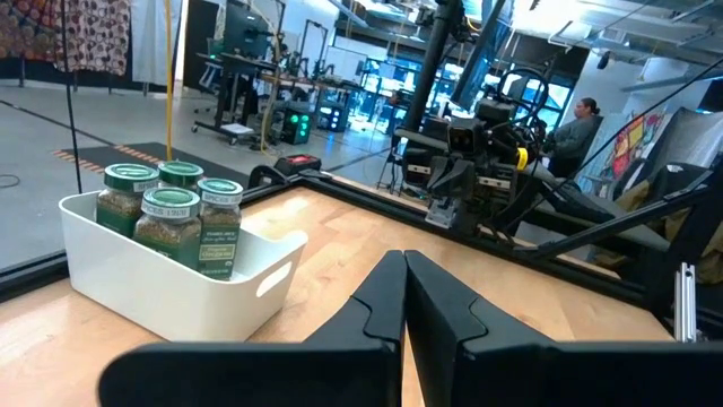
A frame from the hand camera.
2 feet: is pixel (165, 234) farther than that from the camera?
no

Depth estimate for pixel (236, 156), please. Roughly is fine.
13 feet

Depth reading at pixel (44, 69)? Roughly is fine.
15 feet

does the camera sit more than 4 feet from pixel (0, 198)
yes

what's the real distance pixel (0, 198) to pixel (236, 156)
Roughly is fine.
7 feet

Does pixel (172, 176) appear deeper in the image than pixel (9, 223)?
no

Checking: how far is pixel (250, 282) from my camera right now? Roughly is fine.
1 foot

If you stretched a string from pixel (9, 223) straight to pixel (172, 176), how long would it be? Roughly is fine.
7 feet

